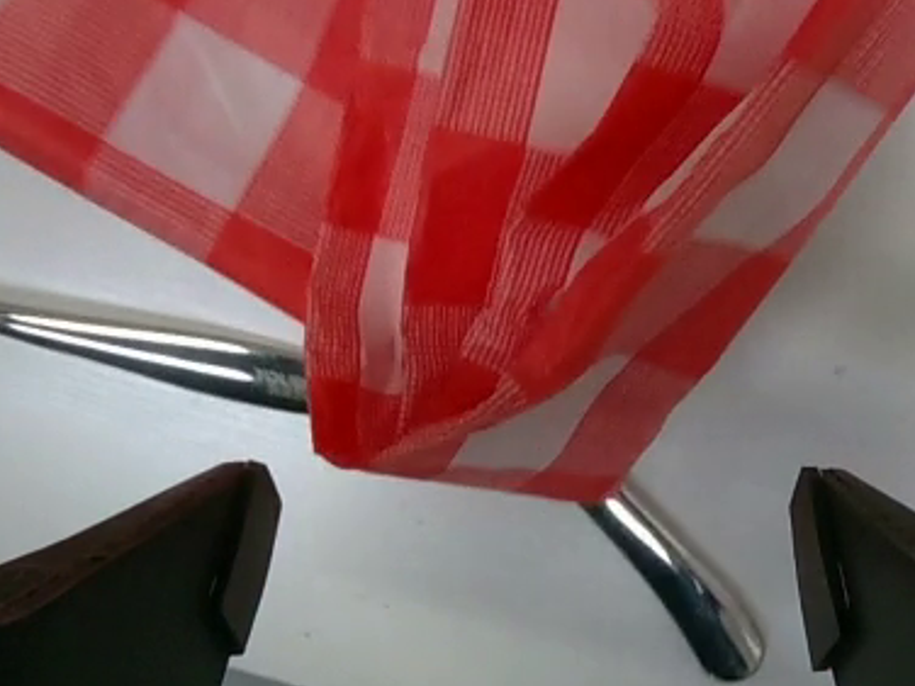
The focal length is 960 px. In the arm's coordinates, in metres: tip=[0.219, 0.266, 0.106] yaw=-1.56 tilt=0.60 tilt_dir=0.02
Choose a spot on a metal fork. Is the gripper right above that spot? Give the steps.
Metal fork: at (229, 363)
Where the gripper would land: (538, 417)
Gap right in the picture ~ -0.080 m
Gap up in the picture ~ -0.005 m (measured parallel to the ground, though from here the point appears above the landing spot)
Picture right, in the arm's axes = (cos(yaw), sin(yaw)) = (cos(-1.56), sin(-1.56)) = (0.011, -1.000)
Picture up, in the arm's axes = (-sin(yaw), cos(yaw)) = (1.000, 0.011)
Move = gap right * picture right + gap up * picture up = -0.080 * (0.011, -1.000) + (-0.005) * (1.000, 0.011) = (-0.006, 0.080) m
Goal = tip + move = (0.219, 0.266) + (-0.006, 0.080) = (0.213, 0.346) m
Distance to move = sqrt((-0.006)**2 + 0.080**2) = 0.080 m
Lined up (within 0.02 m)? 0.080 >= 0.02, so no
